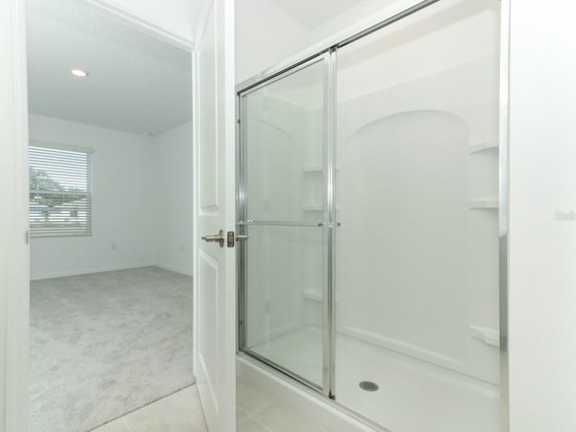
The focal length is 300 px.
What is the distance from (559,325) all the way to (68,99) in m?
5.05

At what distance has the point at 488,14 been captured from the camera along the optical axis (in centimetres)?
172

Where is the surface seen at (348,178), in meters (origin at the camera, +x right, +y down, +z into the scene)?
(0.47, -0.29, 2.35)

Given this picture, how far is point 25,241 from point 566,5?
193 cm

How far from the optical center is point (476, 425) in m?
1.50

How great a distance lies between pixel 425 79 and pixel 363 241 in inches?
46.7

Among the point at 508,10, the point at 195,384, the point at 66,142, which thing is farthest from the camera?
the point at 66,142

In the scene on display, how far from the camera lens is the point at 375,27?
4.81 ft

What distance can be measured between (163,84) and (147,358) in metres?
2.93

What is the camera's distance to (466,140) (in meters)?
1.86

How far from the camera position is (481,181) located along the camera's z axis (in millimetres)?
1772

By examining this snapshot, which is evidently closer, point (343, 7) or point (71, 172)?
point (343, 7)

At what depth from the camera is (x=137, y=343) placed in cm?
240

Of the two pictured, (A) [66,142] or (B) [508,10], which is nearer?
(B) [508,10]

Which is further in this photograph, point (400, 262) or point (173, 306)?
point (173, 306)

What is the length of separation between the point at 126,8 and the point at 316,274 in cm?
186

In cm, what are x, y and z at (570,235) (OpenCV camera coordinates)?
(74, 5, 81)

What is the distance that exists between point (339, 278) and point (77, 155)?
16.0ft

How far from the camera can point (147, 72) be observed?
3.15 metres

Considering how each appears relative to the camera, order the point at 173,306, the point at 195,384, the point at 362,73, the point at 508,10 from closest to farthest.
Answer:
the point at 508,10, the point at 195,384, the point at 362,73, the point at 173,306

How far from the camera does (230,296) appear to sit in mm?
1148

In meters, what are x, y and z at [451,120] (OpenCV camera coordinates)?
(1.03, -0.61, 1.93)

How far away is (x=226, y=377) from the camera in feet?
3.77
